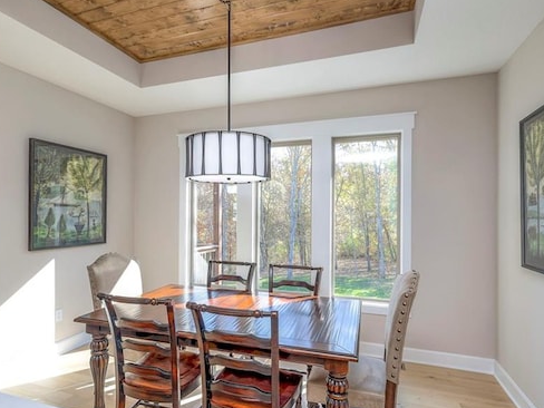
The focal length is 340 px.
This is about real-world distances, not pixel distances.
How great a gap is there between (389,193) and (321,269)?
1151mm

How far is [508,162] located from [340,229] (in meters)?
1.51

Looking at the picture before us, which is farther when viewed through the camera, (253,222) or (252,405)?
(253,222)

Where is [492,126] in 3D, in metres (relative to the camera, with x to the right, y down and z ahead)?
(1.90, -0.67, 2.94)

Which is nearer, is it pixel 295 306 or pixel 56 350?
pixel 295 306

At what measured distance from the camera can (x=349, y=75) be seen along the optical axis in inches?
118

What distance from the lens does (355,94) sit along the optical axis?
334cm

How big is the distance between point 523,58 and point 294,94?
6.09 feet

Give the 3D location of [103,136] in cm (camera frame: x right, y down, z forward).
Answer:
(-187, -74, 373)

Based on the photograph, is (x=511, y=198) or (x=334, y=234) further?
(x=334, y=234)

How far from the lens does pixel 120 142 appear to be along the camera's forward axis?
3.98m

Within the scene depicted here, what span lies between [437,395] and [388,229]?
1.44 meters

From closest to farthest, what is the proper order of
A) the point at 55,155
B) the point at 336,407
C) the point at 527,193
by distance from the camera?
the point at 336,407 → the point at 527,193 → the point at 55,155

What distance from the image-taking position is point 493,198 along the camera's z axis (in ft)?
9.59

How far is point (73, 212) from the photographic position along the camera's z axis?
330 centimetres

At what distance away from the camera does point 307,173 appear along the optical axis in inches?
140

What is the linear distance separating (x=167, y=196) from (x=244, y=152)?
87.8 inches

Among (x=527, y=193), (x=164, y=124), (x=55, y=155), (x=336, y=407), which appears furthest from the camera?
(x=164, y=124)

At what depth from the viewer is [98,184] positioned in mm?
3592

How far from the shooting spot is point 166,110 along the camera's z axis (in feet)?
13.1

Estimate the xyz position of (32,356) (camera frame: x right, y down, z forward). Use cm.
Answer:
(-211, 135, 291)

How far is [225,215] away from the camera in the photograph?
3865 mm

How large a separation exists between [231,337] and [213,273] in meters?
2.08
